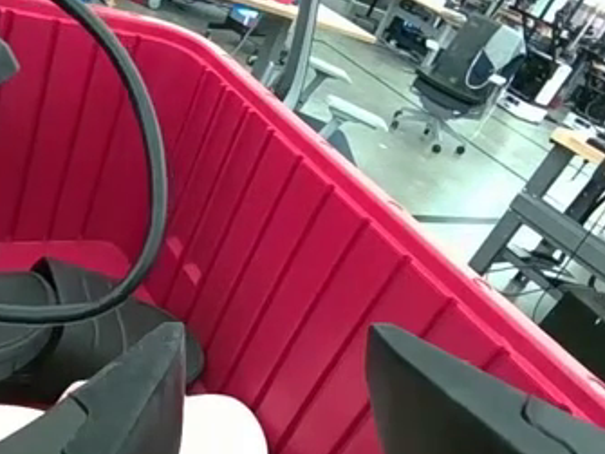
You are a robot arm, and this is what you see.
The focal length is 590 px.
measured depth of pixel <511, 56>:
4.64m
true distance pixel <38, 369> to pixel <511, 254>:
2.62m
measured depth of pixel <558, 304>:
1.76m
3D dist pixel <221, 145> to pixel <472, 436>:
0.36m
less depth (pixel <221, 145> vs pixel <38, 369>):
pixel <38, 369>
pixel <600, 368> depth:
1.68m
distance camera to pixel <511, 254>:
2.71m
